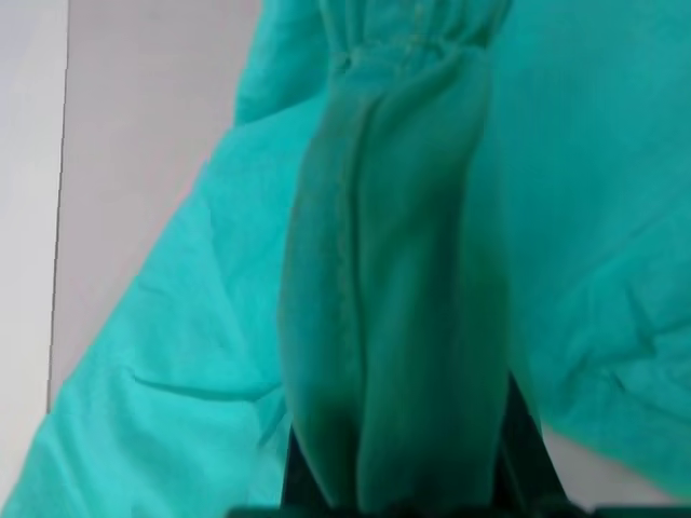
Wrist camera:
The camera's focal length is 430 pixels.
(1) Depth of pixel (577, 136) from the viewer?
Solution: 12.5 cm
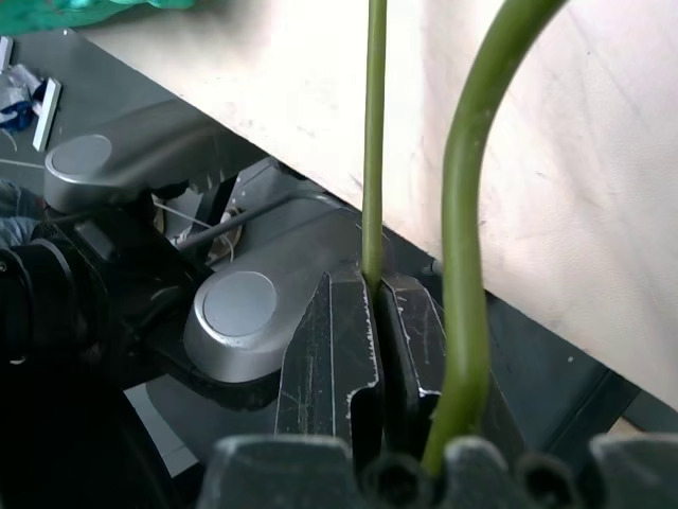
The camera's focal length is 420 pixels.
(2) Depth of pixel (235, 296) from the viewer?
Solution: 30.8 cm
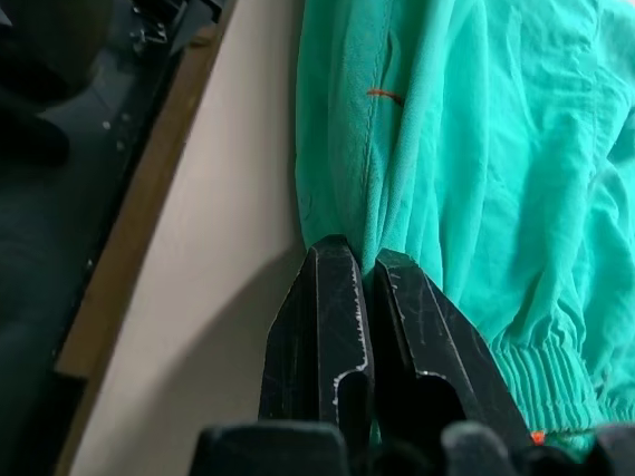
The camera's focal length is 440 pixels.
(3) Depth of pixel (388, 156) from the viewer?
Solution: 9.2 cm
